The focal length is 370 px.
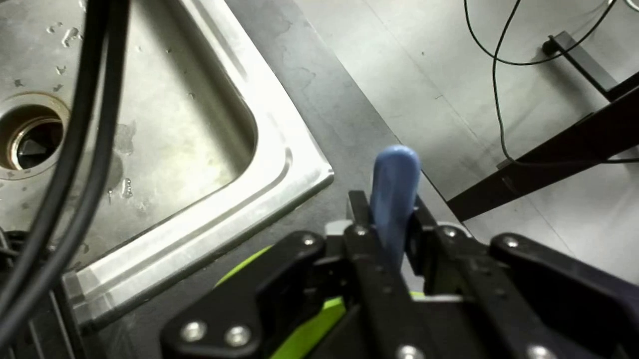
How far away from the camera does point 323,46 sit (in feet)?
1.087

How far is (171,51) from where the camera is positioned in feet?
1.506

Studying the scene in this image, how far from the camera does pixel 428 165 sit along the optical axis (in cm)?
127.1

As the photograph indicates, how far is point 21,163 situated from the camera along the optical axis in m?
0.467

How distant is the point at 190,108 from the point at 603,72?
1493 mm

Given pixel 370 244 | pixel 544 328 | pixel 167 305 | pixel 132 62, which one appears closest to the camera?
pixel 544 328

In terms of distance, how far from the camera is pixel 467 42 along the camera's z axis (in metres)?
1.413

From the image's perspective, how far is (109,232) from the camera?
0.404m

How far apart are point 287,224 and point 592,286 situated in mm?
211

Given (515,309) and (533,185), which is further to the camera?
(533,185)

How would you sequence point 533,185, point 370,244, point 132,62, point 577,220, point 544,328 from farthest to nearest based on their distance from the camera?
point 577,220, point 533,185, point 132,62, point 370,244, point 544,328

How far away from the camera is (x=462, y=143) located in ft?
4.256

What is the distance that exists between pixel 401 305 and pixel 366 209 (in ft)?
0.222

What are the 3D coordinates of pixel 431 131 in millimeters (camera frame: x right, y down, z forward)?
(397, -170, 1305)

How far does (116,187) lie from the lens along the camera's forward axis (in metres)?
0.419

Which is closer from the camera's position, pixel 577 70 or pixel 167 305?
pixel 167 305

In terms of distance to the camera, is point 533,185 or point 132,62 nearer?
point 132,62

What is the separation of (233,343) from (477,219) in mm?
1277

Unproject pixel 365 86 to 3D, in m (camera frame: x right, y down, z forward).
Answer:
(0.166, -0.342, 1.344)

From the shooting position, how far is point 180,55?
45.3 cm

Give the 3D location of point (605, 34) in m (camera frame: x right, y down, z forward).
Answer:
(1.132, -0.575, 1.452)

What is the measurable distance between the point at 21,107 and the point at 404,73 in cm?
118.1

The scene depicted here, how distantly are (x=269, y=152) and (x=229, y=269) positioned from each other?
0.096m
